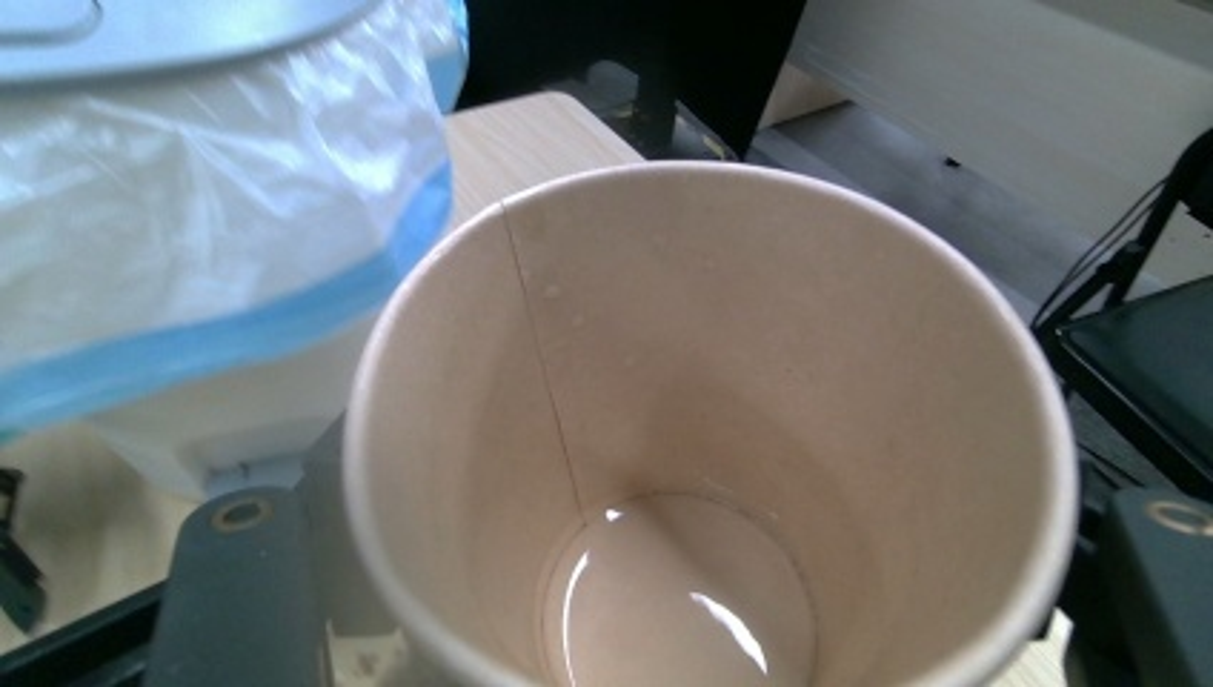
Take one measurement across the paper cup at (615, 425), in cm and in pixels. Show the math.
True span ~ 8.1 cm
Edge pixels: (347, 425), (1068, 425)
Span in the image = 1068 - 347 = 721 px
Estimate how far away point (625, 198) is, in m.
0.10
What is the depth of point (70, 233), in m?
0.17
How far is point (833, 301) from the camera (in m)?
0.10
